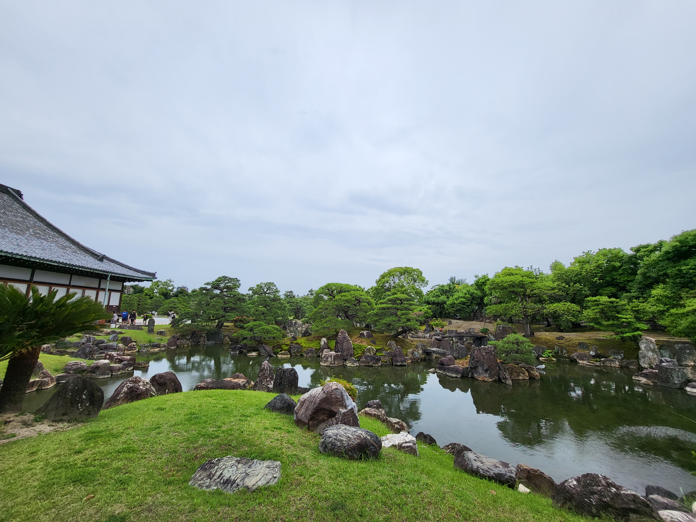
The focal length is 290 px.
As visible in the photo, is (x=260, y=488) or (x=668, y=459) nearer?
(x=260, y=488)

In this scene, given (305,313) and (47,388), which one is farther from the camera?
(305,313)

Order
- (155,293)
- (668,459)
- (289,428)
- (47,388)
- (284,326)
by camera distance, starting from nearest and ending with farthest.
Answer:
(289,428) → (668,459) → (47,388) → (284,326) → (155,293)

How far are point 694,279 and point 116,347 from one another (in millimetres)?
46398

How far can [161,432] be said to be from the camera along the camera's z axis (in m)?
6.02

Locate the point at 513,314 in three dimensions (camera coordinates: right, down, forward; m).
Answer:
(20.01, 6.49, 34.38)

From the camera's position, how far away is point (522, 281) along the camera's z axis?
3397 cm

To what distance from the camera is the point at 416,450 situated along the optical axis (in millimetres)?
7066

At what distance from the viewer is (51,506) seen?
3678 millimetres

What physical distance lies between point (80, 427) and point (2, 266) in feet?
35.5

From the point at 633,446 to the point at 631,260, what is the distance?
104ft

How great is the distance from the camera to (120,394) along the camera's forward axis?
931 centimetres

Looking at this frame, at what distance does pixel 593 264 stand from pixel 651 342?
15.7 metres

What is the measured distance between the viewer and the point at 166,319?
132 feet

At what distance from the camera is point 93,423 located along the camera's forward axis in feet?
22.1

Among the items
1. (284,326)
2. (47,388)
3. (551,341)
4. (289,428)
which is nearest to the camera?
(289,428)

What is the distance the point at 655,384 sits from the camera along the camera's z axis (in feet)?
62.1

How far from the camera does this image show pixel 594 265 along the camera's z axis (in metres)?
34.9

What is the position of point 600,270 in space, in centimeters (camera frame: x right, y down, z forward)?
(3066, 119, 3462)

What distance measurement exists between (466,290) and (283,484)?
167ft

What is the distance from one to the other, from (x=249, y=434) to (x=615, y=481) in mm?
10685

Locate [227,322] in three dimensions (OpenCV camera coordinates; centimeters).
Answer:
(-1671, 848, 3953)

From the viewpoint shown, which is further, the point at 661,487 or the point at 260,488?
the point at 661,487
